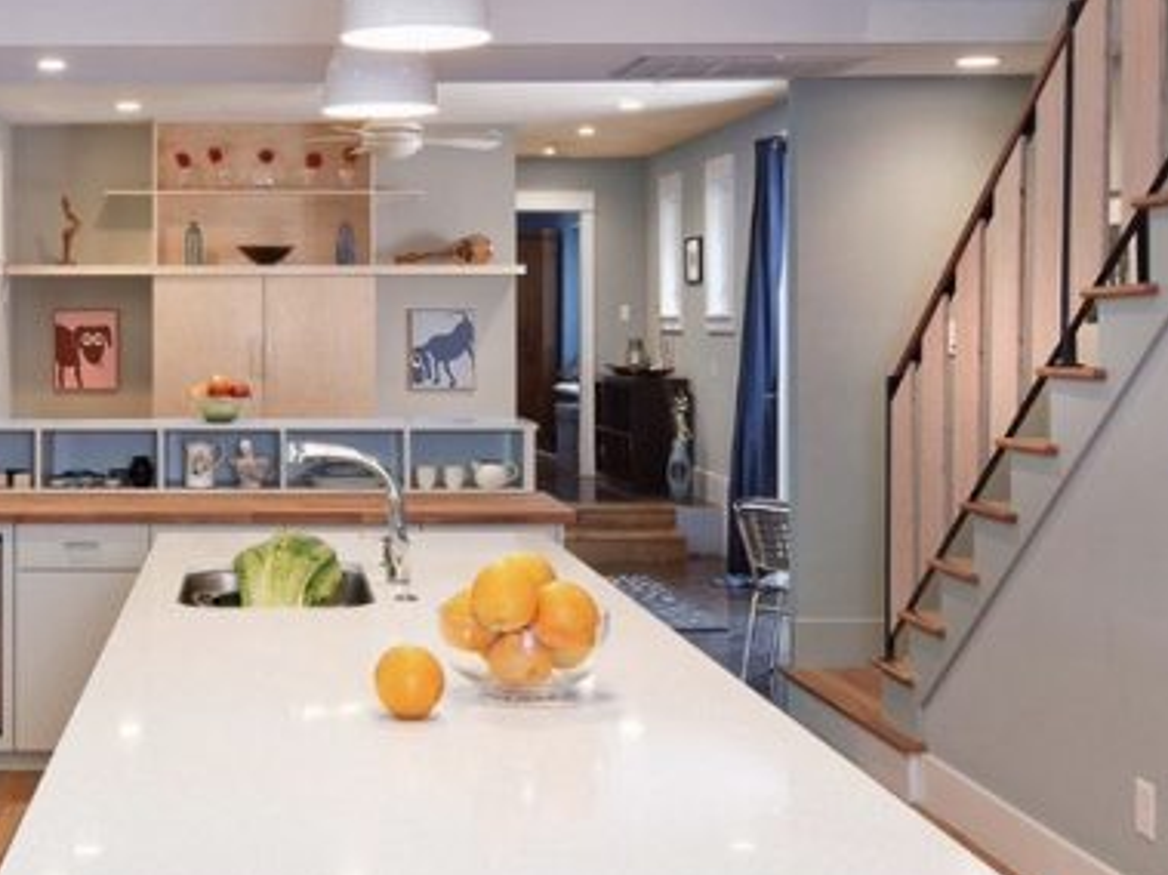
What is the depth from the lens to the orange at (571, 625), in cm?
251.4
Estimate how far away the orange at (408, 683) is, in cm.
241.1
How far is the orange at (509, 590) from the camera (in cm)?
252.1
